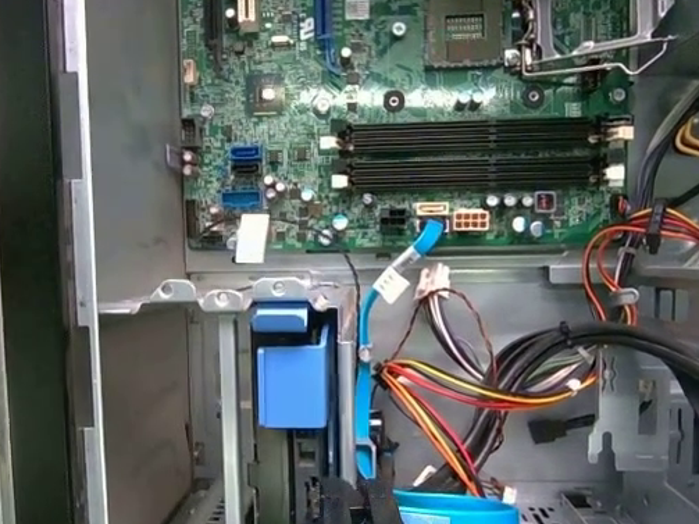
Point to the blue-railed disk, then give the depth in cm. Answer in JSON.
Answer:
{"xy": [292, 384], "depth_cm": 17.4}

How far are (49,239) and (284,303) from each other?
7.3 cm

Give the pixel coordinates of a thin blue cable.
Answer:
(366, 370)

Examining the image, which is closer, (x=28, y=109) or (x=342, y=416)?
(x=28, y=109)

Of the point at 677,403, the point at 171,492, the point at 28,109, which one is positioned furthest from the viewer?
the point at 677,403

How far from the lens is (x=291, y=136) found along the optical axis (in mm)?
315

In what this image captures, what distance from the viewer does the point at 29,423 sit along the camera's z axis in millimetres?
160

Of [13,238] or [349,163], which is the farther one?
[349,163]

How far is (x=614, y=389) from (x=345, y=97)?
0.207 meters

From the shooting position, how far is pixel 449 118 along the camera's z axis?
0.312m

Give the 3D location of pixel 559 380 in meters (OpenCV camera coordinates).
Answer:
(0.114, 0.065, 0.302)

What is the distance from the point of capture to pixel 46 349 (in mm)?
160

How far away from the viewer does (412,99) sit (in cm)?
31.3

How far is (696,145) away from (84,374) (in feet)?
0.930

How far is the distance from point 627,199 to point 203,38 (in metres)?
0.250

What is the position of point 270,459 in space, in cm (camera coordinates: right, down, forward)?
(-2.6, 6.6, 17.8)

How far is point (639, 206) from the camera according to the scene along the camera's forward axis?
0.298 m

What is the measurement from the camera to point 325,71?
31.4cm

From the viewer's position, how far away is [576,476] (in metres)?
0.328
